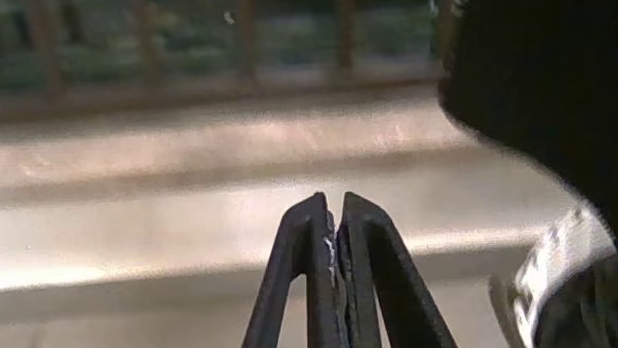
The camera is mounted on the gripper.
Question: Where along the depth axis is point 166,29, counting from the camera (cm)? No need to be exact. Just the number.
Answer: 89

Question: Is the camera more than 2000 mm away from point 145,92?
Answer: No.

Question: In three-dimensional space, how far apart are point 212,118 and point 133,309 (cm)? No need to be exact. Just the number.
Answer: 31

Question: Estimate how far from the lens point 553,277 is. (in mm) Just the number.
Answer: 662

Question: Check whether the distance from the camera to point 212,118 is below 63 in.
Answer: Yes.

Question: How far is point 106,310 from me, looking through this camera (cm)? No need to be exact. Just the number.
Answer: 100

